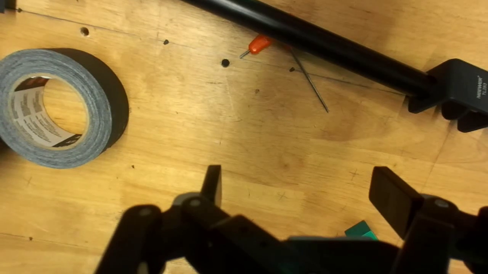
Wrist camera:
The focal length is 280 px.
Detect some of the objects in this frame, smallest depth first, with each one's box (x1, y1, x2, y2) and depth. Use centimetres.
black metal pole: [182, 0, 435, 97], 26.6 cm
orange screwdriver: [239, 34, 273, 59], 30.1 cm
black duct tape roll: [0, 48, 129, 169], 30.4 cm
green block: [345, 220, 378, 241], 38.5 cm

